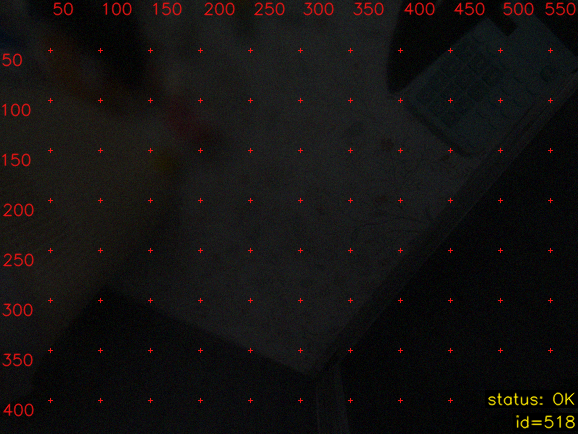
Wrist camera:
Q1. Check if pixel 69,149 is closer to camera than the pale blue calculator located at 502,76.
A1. Yes

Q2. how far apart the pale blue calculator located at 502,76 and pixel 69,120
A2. 0.486m

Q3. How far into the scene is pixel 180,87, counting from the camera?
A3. 0.298m

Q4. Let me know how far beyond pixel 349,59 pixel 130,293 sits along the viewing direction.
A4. 0.170m

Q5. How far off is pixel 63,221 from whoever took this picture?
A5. 0.182m

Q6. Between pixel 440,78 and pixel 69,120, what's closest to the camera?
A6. Pixel 69,120

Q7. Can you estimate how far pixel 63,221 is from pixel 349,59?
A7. 0.339m

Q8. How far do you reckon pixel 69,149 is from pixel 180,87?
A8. 0.141m

